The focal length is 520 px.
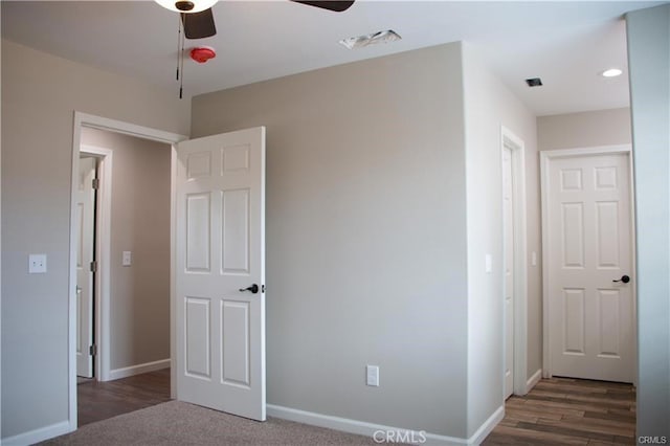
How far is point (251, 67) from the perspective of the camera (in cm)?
369

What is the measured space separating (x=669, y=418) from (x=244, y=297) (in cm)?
261

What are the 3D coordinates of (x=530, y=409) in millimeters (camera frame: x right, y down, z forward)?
(1484, 1420, 3945)

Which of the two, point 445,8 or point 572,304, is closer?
point 445,8

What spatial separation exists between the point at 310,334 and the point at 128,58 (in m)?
2.26

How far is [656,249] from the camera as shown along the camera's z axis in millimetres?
2623

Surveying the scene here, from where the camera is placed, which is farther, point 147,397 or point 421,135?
point 147,397

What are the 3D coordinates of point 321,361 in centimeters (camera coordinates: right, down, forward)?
(-9, 96, 359)

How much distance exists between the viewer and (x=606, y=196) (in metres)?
4.88

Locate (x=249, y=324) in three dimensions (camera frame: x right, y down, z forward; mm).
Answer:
(-605, 717, 3682)

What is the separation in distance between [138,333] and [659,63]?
4719mm

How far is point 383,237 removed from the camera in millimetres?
3373

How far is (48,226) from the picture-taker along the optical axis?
3.36 meters

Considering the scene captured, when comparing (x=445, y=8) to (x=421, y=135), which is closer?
(x=445, y=8)

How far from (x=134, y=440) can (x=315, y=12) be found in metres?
2.80

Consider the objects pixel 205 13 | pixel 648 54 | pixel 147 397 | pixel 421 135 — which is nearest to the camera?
pixel 205 13

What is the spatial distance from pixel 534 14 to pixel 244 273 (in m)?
2.47

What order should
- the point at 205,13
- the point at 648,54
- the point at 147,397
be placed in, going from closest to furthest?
the point at 205,13 → the point at 648,54 → the point at 147,397

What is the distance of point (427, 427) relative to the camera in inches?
124

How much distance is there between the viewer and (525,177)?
460cm

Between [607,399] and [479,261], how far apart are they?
78.7 inches

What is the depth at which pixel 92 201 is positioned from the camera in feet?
16.3

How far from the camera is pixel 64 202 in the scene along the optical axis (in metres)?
3.45
